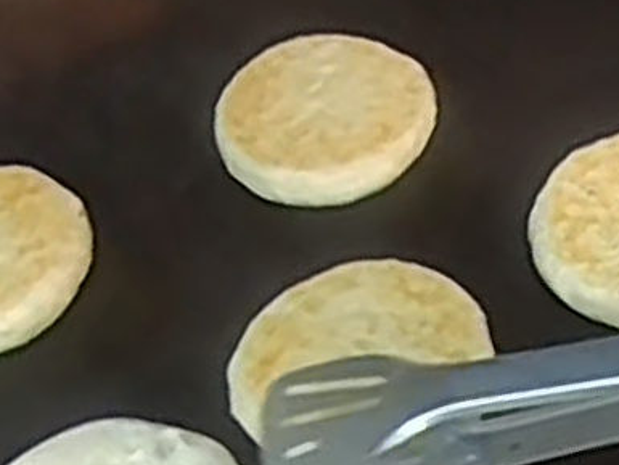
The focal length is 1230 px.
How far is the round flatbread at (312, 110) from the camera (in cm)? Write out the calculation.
Opposite edges: (213, 116), (438, 116)
Physical size ≈ 11.8 cm
Apparent size = 438 - 213 = 225 px
Depth = focal length · physical size / apparent size = 1230 · 11.8 / 225 = 64.5 cm
